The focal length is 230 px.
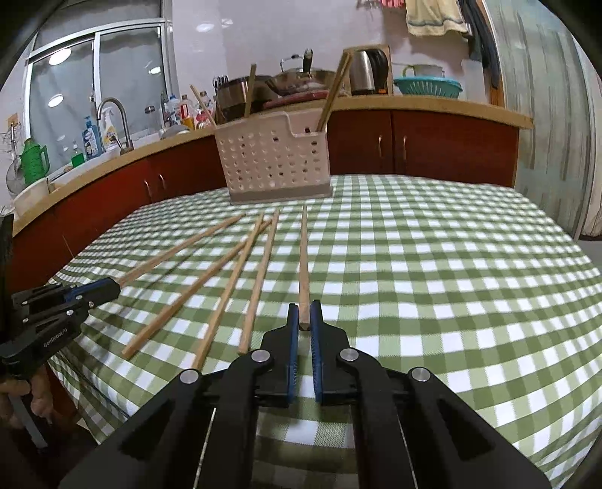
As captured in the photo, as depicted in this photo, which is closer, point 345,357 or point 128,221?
point 345,357

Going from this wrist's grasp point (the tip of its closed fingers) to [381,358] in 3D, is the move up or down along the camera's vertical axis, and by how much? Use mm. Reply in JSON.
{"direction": "down", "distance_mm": 27}

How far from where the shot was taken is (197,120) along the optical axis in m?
1.047

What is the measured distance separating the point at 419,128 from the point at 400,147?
0.280 feet

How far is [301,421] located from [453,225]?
0.881 feet

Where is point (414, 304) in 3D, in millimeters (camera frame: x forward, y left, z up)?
(154, -82, -38)

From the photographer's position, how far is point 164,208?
500mm

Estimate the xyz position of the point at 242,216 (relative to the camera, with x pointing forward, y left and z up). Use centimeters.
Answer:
(34.6, 9.3, 5.6)

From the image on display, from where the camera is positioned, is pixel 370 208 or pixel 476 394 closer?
pixel 476 394

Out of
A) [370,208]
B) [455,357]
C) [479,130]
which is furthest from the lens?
[479,130]

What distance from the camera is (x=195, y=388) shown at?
0.056m

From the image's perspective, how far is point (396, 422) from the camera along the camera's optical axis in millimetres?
45

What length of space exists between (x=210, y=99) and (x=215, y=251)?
1364 mm

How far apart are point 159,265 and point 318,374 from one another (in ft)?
0.880

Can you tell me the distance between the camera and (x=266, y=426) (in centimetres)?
9.7

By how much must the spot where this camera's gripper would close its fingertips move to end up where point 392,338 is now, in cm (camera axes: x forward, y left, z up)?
(0.4, -5.6, -1.8)

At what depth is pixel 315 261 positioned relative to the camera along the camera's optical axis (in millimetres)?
222

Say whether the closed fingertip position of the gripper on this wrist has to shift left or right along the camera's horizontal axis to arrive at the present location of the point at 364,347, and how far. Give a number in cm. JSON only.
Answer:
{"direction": "right", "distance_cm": 3.7}

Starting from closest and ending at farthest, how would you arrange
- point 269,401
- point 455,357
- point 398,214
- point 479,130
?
point 269,401 < point 455,357 < point 398,214 < point 479,130

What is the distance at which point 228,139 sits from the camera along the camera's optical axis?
0.334m

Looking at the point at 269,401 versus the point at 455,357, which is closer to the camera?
the point at 269,401

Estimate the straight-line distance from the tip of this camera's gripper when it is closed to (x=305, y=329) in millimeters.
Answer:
17

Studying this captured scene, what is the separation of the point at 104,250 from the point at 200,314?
0.371m

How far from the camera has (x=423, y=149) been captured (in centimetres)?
52.9

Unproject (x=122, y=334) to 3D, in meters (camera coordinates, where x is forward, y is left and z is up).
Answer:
(0.160, 0.171, -0.077)

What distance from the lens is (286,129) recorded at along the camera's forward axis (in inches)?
12.21

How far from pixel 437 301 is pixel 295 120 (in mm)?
352
